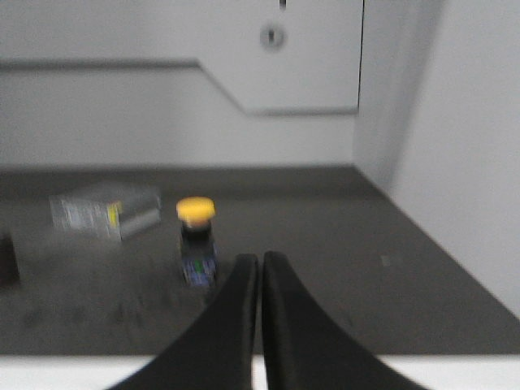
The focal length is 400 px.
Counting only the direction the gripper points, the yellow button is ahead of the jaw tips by 11in.
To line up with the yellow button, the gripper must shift left.
